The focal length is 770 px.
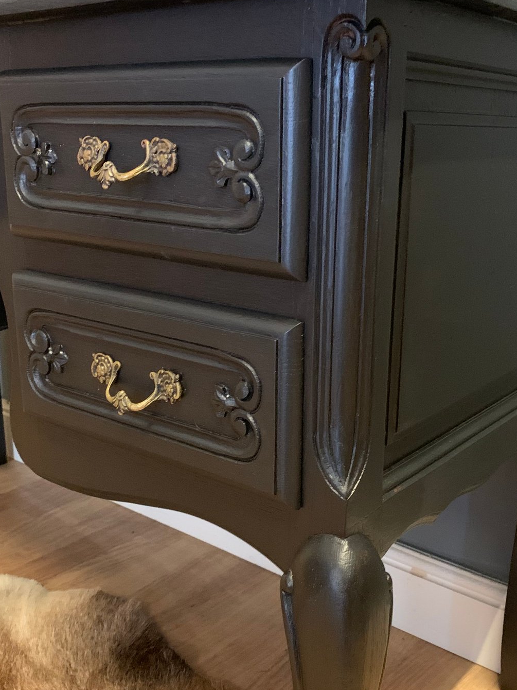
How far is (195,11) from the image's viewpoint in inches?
23.4

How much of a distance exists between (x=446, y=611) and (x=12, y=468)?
3.77ft

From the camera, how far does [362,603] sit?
0.59 m

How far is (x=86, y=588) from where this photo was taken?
136 centimetres

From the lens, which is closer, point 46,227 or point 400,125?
point 400,125

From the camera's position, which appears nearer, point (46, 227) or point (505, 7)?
point (505, 7)

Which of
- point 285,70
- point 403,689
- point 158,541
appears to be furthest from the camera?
point 158,541

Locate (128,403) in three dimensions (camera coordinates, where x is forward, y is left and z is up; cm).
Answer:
(69, 12, -5)

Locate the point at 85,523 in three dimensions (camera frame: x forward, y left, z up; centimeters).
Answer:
(163, 36, -38)

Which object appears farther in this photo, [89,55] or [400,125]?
[89,55]

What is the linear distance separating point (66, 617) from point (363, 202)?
3.23ft

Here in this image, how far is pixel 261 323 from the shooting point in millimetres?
596

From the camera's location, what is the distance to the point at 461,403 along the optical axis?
74 centimetres

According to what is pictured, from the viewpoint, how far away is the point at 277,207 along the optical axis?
1.84 feet

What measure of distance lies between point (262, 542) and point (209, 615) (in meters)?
0.72

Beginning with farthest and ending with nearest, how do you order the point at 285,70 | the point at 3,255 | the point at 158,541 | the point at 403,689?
the point at 158,541, the point at 403,689, the point at 3,255, the point at 285,70

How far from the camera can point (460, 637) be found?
1185 millimetres

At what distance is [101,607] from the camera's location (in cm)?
128

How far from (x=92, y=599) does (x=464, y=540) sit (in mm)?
629

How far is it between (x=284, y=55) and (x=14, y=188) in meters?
0.34

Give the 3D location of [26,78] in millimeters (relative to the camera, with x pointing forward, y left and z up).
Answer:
(722, 212, 244)

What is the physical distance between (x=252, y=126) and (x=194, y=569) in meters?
1.07

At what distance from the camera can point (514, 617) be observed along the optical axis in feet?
3.47
